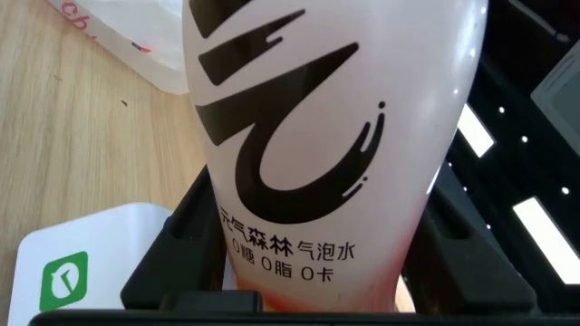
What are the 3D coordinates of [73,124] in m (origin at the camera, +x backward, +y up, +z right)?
(-0.152, 0.020, -0.111)

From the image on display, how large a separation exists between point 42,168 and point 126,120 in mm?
88

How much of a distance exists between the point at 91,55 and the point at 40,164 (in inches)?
4.04

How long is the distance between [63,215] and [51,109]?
0.179 feet

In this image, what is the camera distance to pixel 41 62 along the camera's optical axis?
0.147m

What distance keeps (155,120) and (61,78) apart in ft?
0.311

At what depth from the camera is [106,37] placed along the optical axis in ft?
0.719

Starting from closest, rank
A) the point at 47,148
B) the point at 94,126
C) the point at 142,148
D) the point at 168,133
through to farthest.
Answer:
the point at 47,148 < the point at 94,126 < the point at 142,148 < the point at 168,133

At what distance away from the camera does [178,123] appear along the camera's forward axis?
30.1 centimetres

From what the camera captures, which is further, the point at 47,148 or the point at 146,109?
the point at 146,109

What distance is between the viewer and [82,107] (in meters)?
0.164

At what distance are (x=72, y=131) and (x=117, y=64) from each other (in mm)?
97

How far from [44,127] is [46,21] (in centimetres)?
7.4

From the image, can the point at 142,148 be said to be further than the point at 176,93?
No

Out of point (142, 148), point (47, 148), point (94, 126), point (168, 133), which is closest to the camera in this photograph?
point (47, 148)

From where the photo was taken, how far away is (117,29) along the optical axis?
227 mm

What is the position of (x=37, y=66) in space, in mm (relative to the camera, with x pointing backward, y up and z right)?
(-142, 47, -122)

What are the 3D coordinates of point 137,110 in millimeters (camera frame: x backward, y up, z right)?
(-226, 40, -116)

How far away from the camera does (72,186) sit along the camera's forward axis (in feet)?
0.441

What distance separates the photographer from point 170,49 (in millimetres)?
271

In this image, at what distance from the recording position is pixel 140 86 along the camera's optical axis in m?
0.247

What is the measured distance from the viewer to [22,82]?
13.0 cm

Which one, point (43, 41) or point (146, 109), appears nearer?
point (43, 41)
